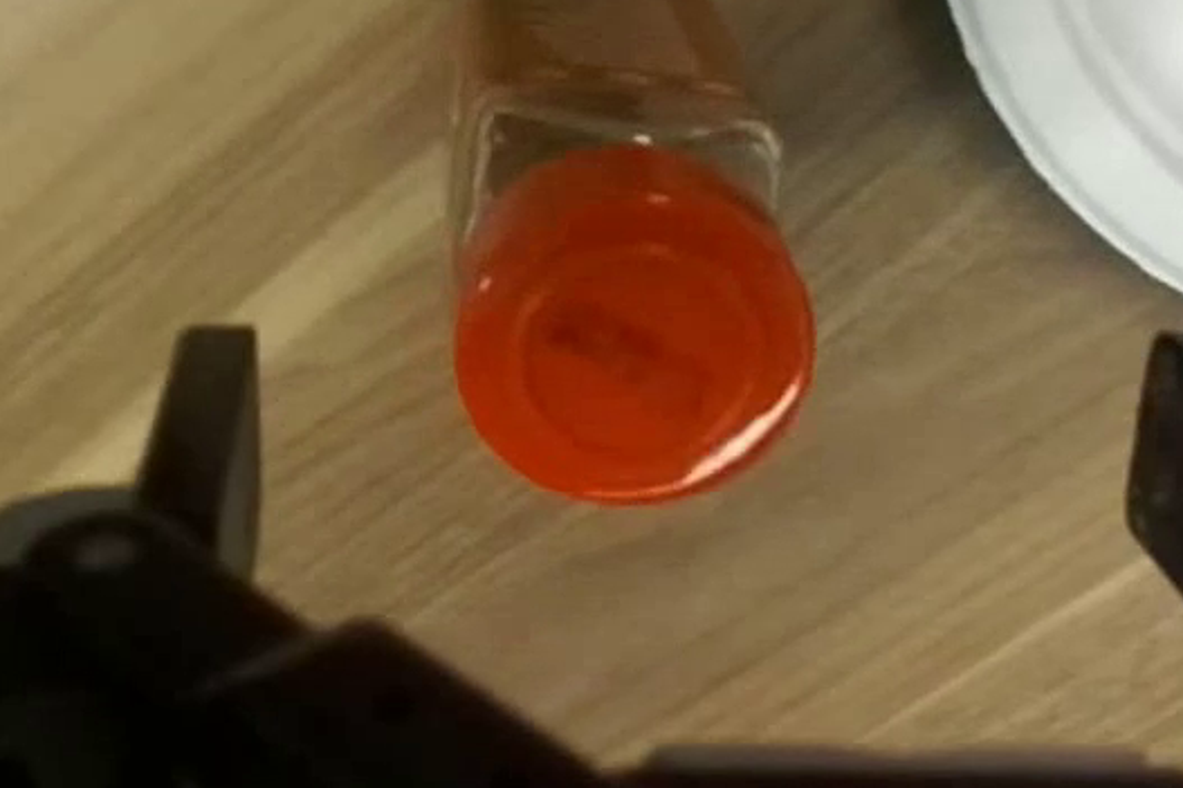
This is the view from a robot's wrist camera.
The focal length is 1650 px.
* **true width of the orange-red lid @ column 629, row 315:** 4.3 centimetres
* **the orange-red lid @ column 629, row 315 range from camera:** 19.7 centimetres
